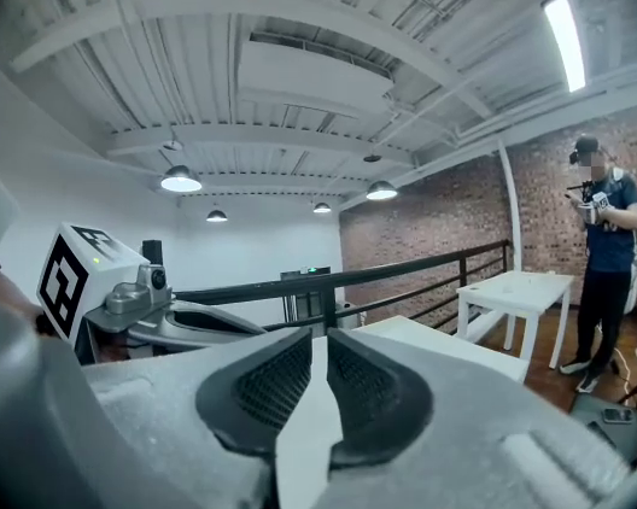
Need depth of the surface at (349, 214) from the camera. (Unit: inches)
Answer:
The camera is 270.8 inches from the surface at (349, 214).
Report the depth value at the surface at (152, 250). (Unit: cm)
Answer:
It's 153.2 centimetres away.
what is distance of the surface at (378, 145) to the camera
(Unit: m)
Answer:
2.496 metres, roughly.
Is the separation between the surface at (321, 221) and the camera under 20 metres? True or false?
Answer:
True.
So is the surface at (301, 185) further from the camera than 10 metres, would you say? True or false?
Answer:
False.
